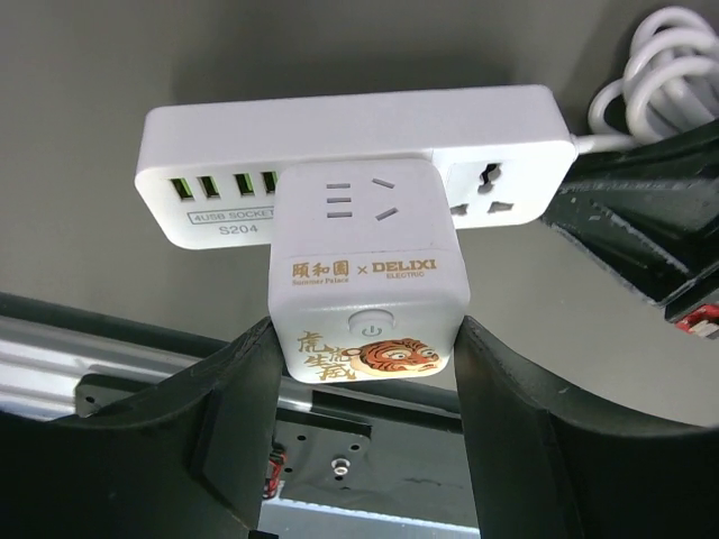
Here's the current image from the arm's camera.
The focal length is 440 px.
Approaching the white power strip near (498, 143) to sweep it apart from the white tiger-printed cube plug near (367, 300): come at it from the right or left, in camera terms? Left
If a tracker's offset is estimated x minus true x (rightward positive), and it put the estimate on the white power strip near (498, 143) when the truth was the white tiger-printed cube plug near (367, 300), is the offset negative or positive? Positive
